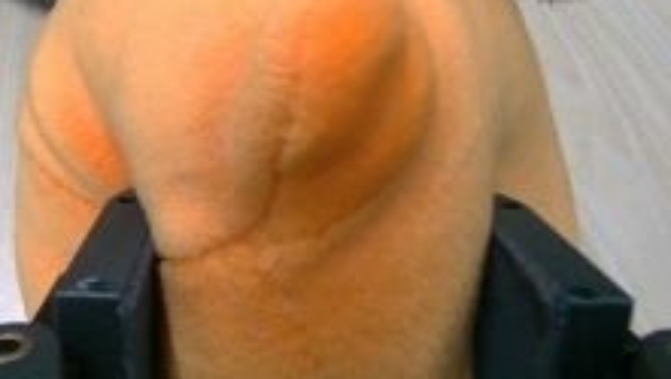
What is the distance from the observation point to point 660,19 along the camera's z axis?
1.055ft

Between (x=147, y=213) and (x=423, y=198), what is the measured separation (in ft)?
0.11

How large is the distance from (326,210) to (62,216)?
4.7 centimetres

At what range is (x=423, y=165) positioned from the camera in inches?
3.26

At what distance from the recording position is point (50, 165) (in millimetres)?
96

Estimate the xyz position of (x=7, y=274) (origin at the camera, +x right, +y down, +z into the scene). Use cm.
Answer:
(-9.6, 2.5, 18.3)

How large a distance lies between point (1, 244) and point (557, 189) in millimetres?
155

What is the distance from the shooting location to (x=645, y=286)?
0.728 feet

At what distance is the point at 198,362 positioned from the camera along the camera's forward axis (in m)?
0.08

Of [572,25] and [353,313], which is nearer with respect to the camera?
[353,313]

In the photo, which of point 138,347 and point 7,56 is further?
point 7,56

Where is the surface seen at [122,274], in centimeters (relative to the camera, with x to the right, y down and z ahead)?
(-2.4, 0.9, 7.1)

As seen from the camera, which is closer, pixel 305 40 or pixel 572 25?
pixel 305 40

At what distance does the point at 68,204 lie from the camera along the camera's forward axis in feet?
0.32

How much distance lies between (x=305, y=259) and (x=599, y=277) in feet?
0.11

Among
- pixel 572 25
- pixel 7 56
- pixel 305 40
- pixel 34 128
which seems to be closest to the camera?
pixel 305 40

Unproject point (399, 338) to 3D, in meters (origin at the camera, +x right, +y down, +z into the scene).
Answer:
(0.008, 0.018, 0.083)

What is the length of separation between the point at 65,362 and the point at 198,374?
19mm

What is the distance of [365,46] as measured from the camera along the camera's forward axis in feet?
0.24

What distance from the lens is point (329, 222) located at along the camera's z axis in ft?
0.26

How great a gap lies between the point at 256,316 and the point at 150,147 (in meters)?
0.02

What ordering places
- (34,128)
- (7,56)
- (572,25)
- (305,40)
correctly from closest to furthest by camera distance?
(305,40)
(34,128)
(7,56)
(572,25)

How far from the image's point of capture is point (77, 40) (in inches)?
3.38
